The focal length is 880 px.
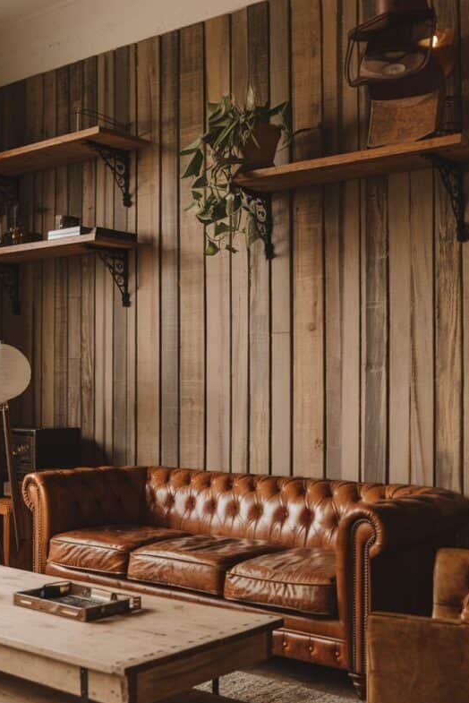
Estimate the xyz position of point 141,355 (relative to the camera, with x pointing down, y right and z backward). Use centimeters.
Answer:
(2, -54, -516)

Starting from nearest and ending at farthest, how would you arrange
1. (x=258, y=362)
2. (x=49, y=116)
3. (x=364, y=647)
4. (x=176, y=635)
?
(x=176, y=635) → (x=364, y=647) → (x=258, y=362) → (x=49, y=116)

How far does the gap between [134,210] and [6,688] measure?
3045mm

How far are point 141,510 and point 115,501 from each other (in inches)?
7.4

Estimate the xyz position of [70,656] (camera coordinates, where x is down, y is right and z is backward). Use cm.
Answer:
(83, -44, -235)

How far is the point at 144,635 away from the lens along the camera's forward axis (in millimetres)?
2555

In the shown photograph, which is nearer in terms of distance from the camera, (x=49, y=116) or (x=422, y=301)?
(x=422, y=301)

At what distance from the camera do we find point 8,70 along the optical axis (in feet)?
19.8

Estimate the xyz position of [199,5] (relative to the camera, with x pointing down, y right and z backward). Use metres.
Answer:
(-1.91, -0.20, -4.96)

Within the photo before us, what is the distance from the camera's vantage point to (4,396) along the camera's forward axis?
16.7 ft

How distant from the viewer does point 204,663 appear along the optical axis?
8.29ft

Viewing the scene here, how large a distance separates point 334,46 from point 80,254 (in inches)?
79.9

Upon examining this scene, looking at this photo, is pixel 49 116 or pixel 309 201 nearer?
pixel 309 201

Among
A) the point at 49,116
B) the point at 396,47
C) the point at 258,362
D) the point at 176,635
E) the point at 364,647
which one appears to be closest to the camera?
the point at 176,635

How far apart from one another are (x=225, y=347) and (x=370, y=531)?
1827mm

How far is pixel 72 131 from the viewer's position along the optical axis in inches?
219

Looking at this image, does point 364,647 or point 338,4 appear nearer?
point 364,647

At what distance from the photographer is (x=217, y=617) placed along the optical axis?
9.08ft

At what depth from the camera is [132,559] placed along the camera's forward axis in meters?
4.01

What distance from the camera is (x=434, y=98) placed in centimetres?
380

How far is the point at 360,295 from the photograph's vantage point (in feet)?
14.0

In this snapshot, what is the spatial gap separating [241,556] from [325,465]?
772mm

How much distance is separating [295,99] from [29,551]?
9.70 feet
